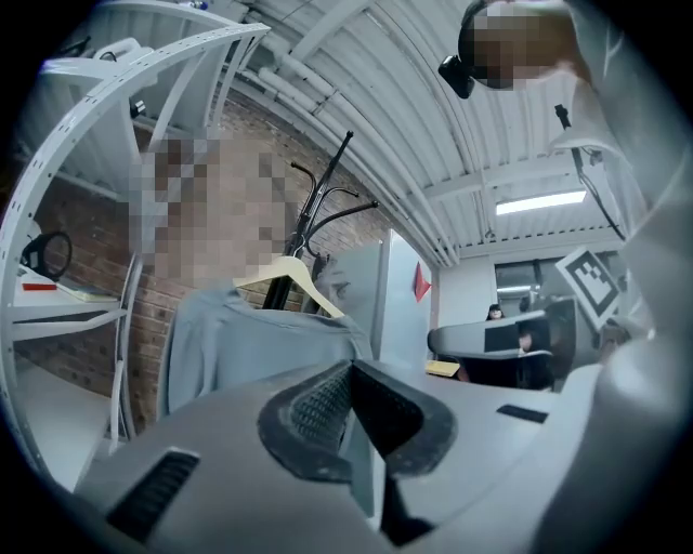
The surface at column 448, row 208 is how far from the camera?
a. 21.6 ft b. 3.6 ft c. 11.9 ft d. 6.6 ft
Answer: d. 6.6 ft
Estimate depth: the surface at column 449, row 203.
a. 5.9 ft b. 8.7 ft
Answer: a. 5.9 ft
The surface at column 458, row 180 — depth?
a. 5.2 ft b. 1.2 ft c. 10.7 ft d. 2.5 ft
Answer: a. 5.2 ft
Compare the surface at column 371, row 175 with the surface at column 432, row 224: which one is closer to the camera?
a. the surface at column 371, row 175 b. the surface at column 432, row 224
Answer: a. the surface at column 371, row 175
